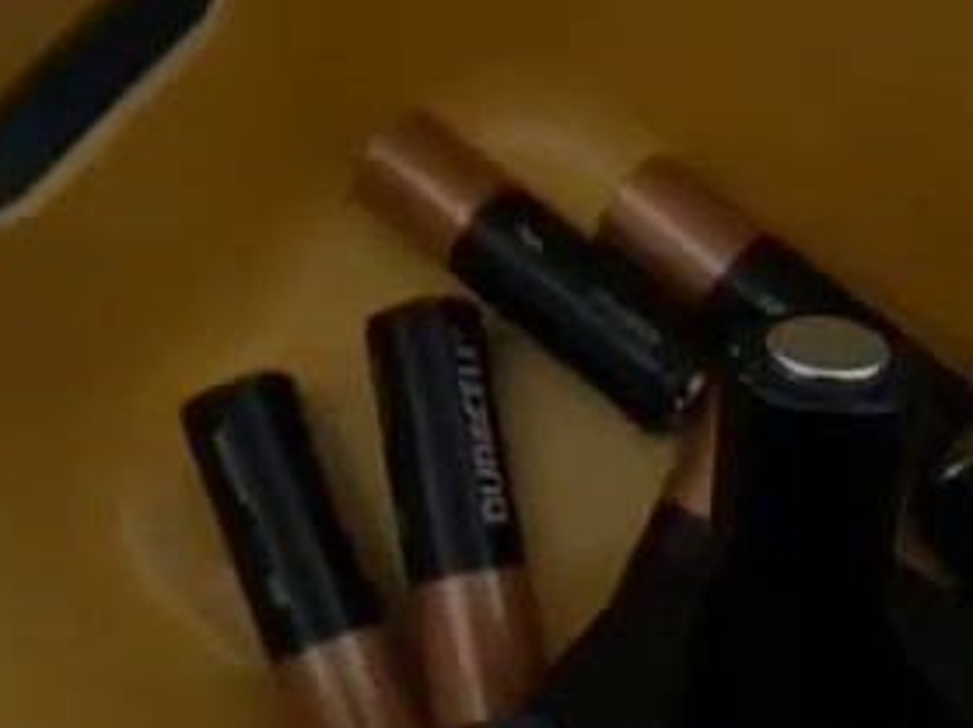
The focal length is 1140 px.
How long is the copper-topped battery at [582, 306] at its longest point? close to 4.8cm
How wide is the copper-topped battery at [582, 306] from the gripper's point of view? It's about 1.3cm across.
